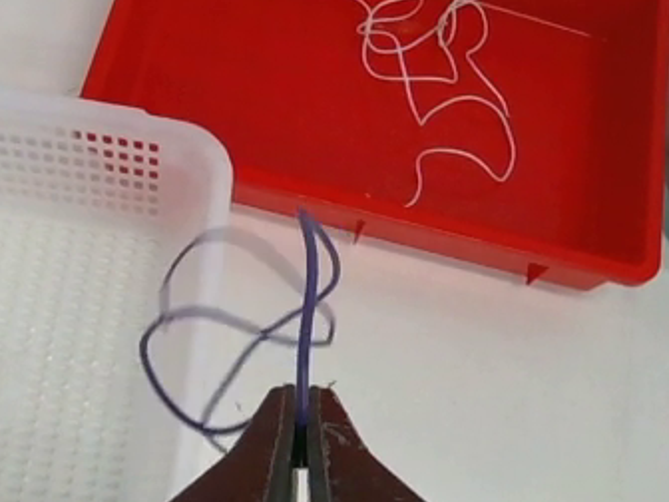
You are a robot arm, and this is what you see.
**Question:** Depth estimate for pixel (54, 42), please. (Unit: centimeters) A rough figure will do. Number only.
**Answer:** 64

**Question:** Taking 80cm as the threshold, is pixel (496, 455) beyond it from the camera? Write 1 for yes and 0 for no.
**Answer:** 0

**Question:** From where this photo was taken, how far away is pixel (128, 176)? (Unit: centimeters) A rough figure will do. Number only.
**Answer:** 55

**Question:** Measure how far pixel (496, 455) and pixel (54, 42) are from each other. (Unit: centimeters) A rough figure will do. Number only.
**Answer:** 49

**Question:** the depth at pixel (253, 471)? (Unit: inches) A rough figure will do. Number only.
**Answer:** 4

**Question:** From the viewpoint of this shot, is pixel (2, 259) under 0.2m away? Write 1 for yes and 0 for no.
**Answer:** 0

